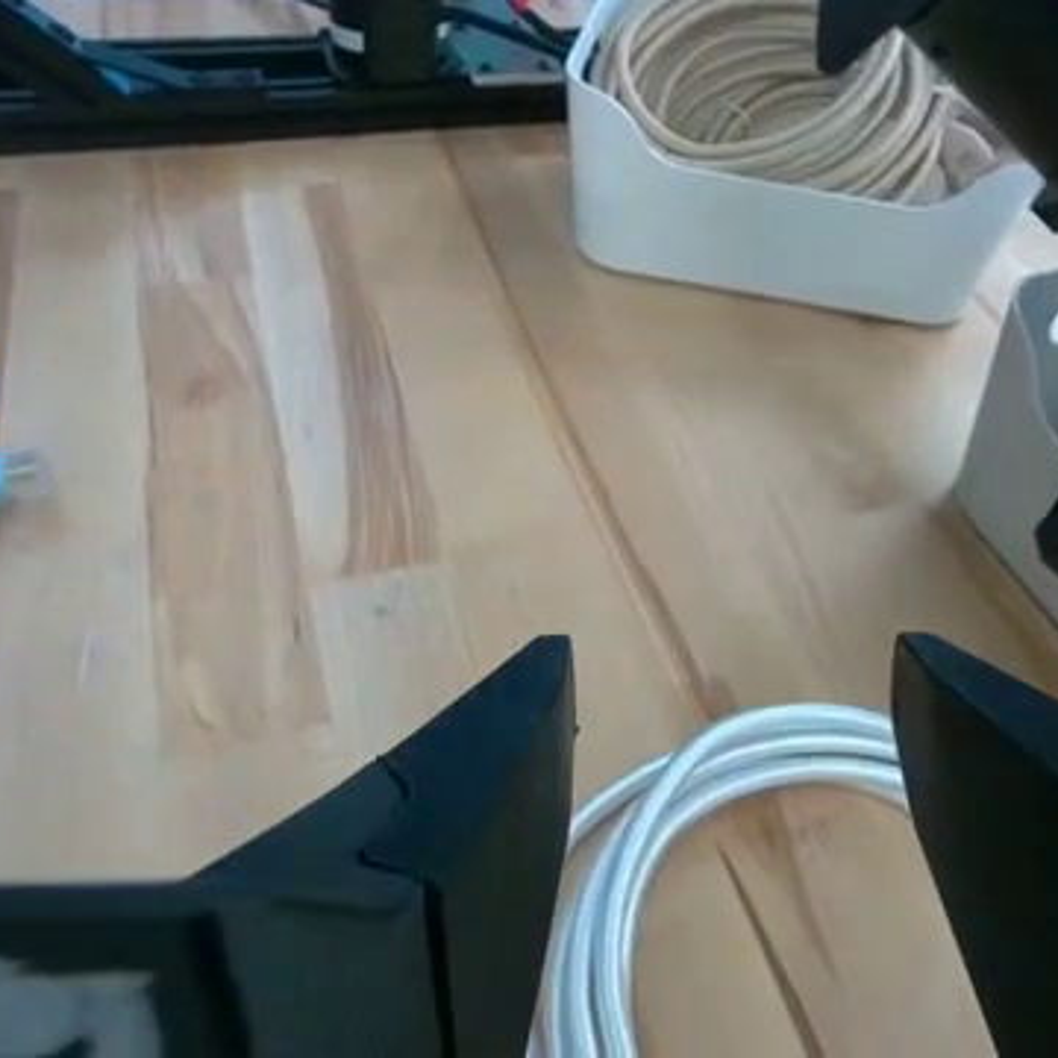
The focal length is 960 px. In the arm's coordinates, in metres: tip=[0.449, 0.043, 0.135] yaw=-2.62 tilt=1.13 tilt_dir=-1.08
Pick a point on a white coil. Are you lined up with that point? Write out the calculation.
White coil: at (718, 794)
Going straight down, the gripper lands: below the picture
Offset right in the picture ≈ 0.013 m
Offset up in the picture ≈ 0.062 m
Picture right, in the arm's axes = (cos(yaw), sin(yaw)) = (cos(-2.62), sin(-2.62)) = (-0.867, -0.498)
Picture up, in the arm's axes = (-sin(yaw), cos(yaw)) = (0.498, -0.867)
Move = offset right * picture right + offset up * picture up = 0.013 * (-0.867, -0.498) + 0.062 * (0.498, -0.867) = (0.020, -0.060) m
Goal = tip + move = (0.449, 0.043) + (0.020, -0.060) = (0.469, -0.017) m
Length of the move = sqrt(0.020^2 + (-0.060)^2) = 0.063 m
Lined up (within 0.02 m)? 0.063 >= 0.02, so no
